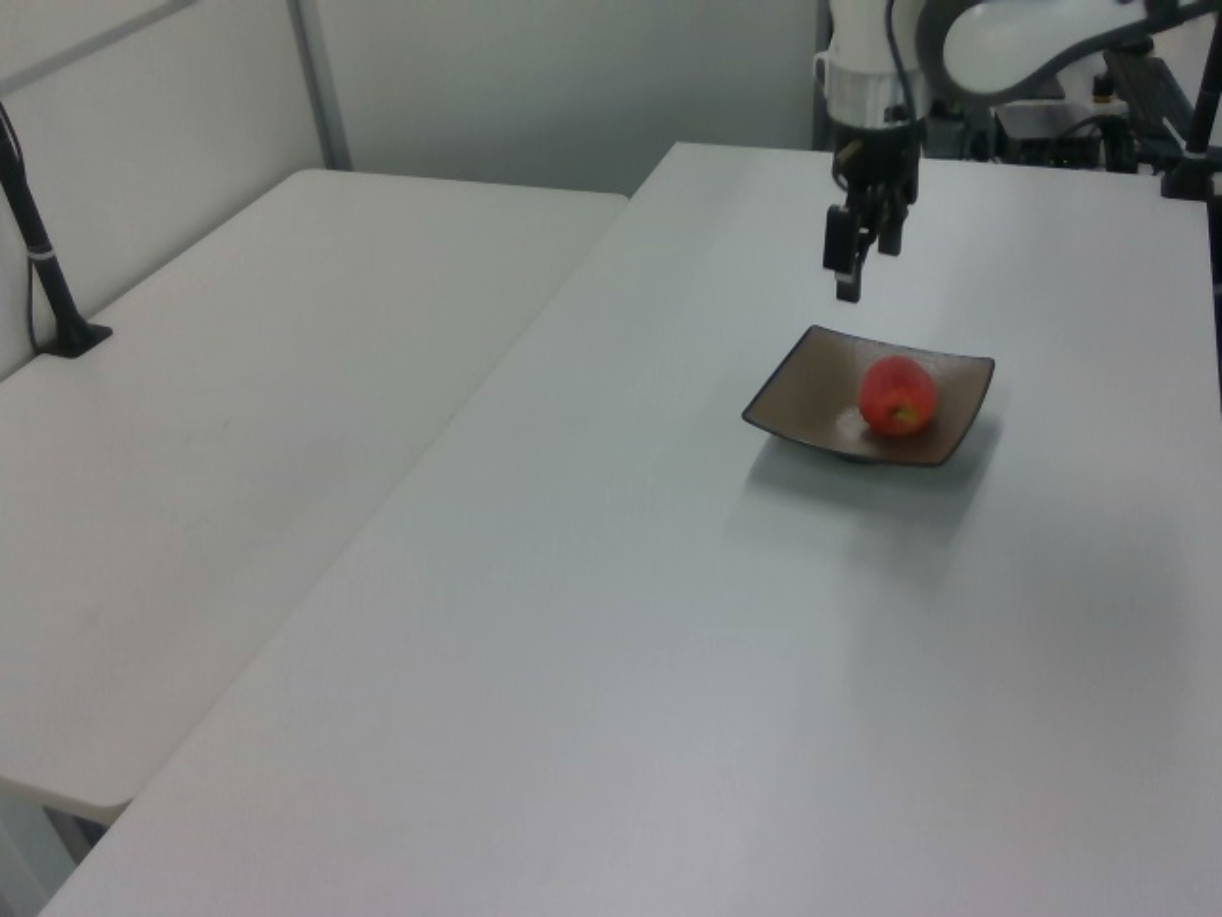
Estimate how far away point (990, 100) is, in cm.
85.3
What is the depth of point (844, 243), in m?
1.022
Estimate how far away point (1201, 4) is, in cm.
78.9
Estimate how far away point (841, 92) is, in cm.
97.1
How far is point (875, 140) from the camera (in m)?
0.986
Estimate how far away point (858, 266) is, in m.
1.050
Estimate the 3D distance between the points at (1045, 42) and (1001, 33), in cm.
3.2
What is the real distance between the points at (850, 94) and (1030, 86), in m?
0.163
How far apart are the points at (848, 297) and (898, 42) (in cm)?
23.3
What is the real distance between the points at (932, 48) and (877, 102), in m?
0.115
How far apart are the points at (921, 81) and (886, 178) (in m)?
0.087
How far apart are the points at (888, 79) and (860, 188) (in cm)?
10.4
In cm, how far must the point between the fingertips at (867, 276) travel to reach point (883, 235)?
4.8
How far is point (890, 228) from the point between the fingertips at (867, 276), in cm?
5.3
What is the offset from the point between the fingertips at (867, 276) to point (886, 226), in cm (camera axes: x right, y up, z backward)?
2.0, 4.9, -0.8
